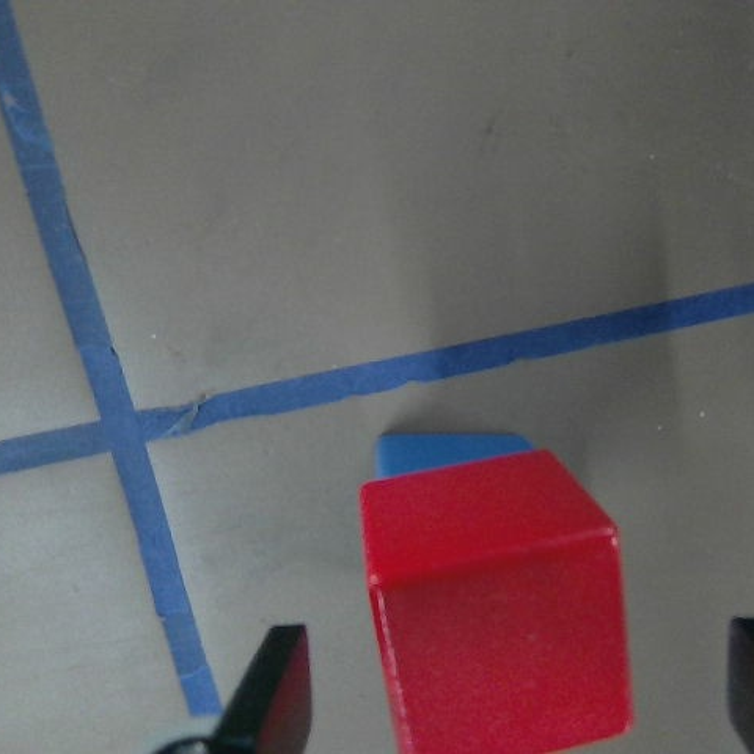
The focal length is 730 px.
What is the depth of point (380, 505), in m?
0.170
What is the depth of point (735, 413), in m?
0.249
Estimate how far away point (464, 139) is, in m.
0.213
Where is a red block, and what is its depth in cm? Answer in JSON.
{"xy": [494, 561], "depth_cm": 13.9}
